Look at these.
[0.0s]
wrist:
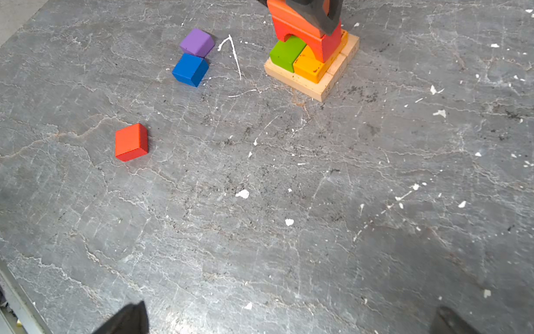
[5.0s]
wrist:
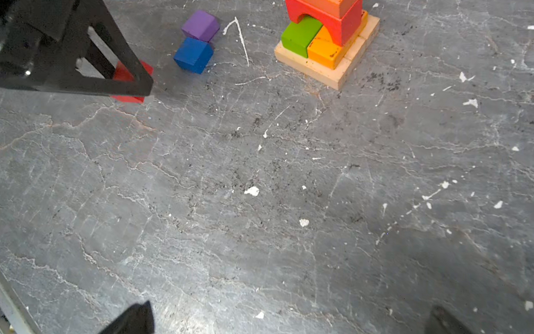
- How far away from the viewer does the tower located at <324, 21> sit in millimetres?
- Approx. 237 mm
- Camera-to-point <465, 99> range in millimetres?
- Approx. 234 mm
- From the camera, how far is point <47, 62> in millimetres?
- Approx. 175 mm
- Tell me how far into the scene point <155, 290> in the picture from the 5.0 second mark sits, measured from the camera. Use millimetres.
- Approx. 254 mm
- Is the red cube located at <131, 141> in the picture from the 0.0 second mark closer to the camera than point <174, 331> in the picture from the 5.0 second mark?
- No
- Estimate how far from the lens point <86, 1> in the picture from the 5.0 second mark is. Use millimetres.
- Approx. 186 mm
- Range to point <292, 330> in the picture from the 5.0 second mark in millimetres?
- Approx. 217 mm
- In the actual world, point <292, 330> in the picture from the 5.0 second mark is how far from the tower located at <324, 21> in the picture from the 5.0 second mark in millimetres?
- Approx. 227 mm
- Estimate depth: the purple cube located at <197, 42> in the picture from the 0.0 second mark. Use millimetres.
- Approx. 349 mm
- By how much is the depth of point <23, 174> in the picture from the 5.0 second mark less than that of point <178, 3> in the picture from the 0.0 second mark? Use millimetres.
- 74 mm
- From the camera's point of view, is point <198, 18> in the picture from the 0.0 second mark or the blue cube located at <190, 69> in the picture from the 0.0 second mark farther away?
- Point <198, 18> in the picture from the 0.0 second mark
